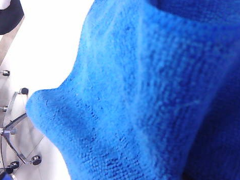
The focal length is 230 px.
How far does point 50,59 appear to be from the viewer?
0.275m

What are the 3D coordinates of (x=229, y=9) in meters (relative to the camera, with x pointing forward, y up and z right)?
(0.099, 0.034, 0.046)

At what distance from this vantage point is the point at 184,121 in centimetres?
9.9

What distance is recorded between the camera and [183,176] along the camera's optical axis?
95 millimetres

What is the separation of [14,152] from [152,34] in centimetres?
197.3

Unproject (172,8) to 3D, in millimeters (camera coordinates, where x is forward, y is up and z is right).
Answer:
(103, 36, 24)

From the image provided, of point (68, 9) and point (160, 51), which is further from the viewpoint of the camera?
point (68, 9)

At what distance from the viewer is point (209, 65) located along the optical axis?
8.8 cm

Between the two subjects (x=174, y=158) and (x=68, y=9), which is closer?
(x=174, y=158)

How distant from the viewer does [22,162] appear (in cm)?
181.0

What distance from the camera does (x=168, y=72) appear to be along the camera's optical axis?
9.2cm

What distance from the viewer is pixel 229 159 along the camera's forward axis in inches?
4.10

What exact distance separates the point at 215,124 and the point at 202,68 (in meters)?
0.030

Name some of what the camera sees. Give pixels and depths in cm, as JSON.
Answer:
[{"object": "rag", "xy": [152, 90], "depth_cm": 9.8}]

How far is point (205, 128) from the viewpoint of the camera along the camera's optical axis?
0.105 m

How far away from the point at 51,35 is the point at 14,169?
193.6 centimetres

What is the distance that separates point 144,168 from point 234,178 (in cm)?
4.0

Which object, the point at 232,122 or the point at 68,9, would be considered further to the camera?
the point at 68,9
